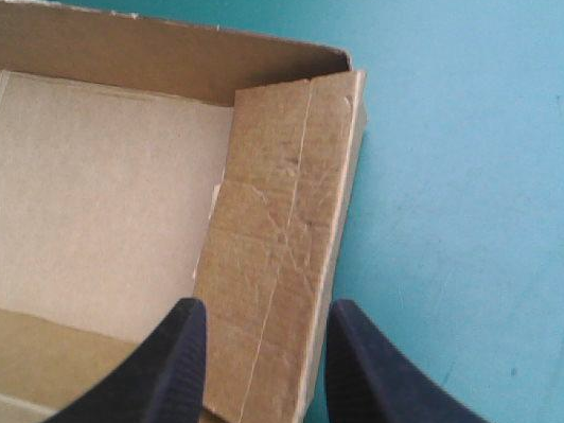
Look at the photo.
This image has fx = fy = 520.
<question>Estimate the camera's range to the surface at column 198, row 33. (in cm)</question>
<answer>~26.8 cm</answer>
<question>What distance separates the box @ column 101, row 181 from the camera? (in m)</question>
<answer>~0.366 m</answer>
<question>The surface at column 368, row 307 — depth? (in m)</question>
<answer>~0.335 m</answer>
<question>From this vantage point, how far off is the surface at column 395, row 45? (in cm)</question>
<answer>~35.4 cm</answer>
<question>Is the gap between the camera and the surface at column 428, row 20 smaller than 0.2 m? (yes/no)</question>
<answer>no</answer>
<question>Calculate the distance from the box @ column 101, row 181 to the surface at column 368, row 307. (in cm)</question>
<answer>~20.2 cm</answer>
